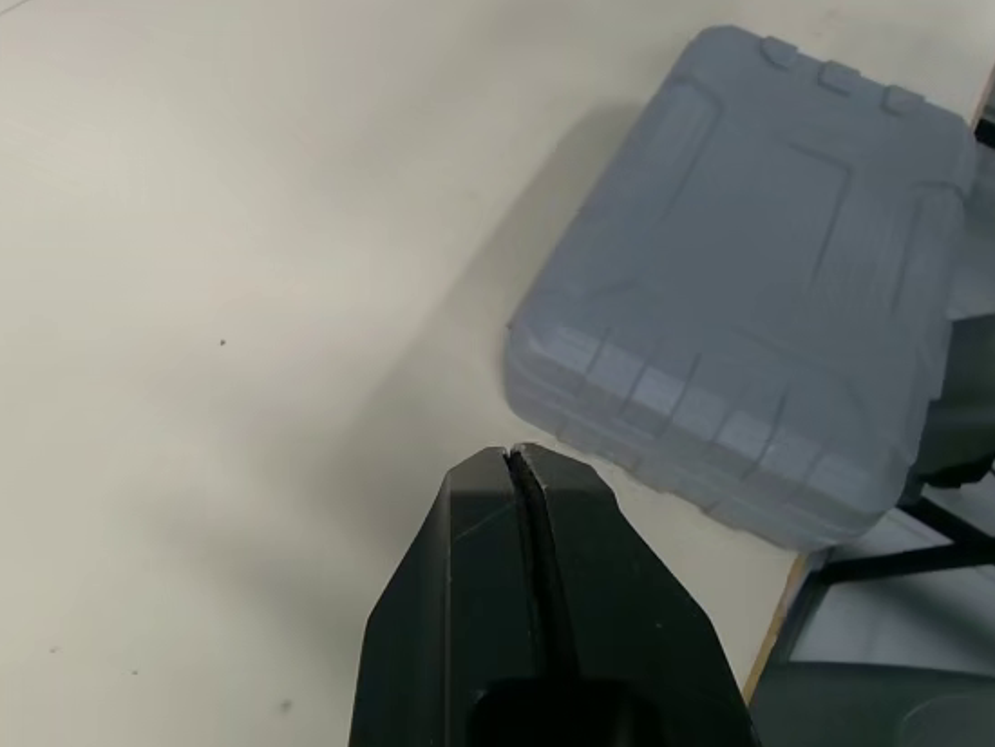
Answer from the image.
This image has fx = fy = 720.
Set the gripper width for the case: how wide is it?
11.9cm
